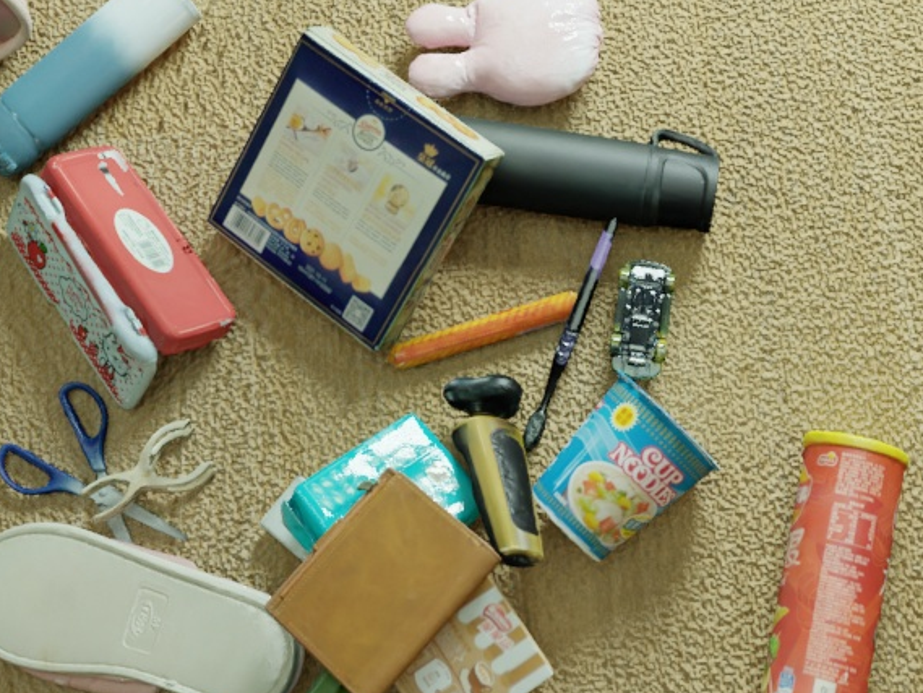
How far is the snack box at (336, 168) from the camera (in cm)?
114.3
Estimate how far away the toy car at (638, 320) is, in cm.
111.9
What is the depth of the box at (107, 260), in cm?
120.0
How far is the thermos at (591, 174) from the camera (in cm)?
116.5
